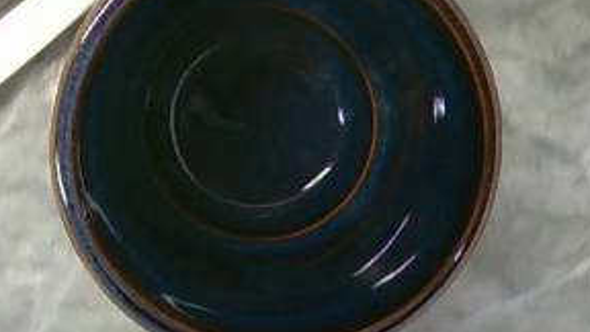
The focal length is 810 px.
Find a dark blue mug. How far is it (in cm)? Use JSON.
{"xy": [275, 136], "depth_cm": 14.0}
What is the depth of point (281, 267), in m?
0.135
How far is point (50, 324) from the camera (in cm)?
21.2
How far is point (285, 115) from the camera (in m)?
0.140
